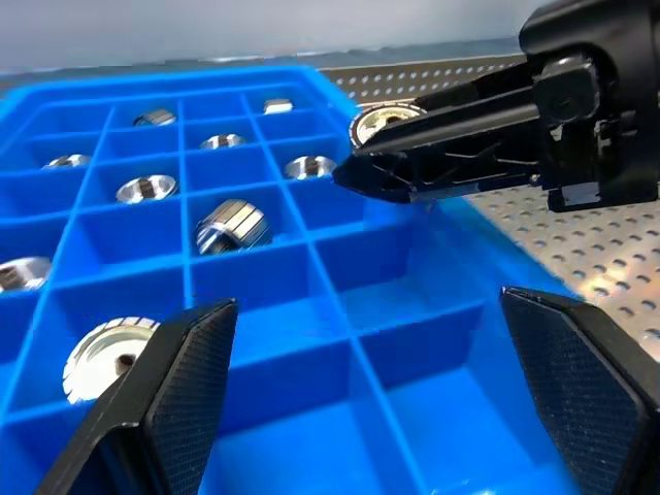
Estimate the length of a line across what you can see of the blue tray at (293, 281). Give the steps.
True size ≈ 19.1 cm
Edges: (48, 281), (557, 281)
Apparent size = 557 - 48 = 509 px
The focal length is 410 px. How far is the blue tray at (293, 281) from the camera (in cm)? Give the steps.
Depth = focal length · true size / apparent size = 410 · 19.1 / 509 = 15.4 cm
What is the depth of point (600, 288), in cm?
27.1
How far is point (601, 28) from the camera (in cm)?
10.2
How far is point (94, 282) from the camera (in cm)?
15.9
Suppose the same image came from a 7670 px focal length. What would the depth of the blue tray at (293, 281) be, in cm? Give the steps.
Depth = focal length · true size / apparent size = 7670 · 19.1 / 509 = 287.8 cm
